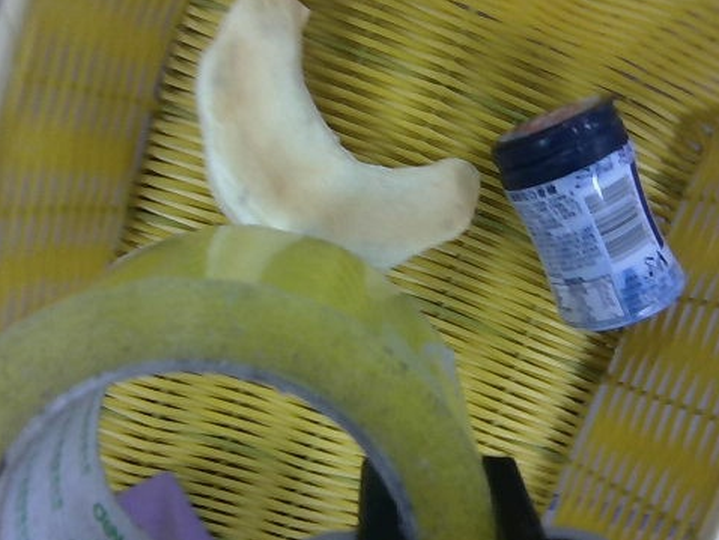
Is the point at (x=181, y=343) more than 2 in from where the picture was taken? Write 1 for yes and 0 for no.
1
Let me know the depth of the point at (x=51, y=48). I need it in inches.
About 9.0 in
Estimate the camera's range to the point at (x=381, y=382). I need it in inches.
About 4.7 in
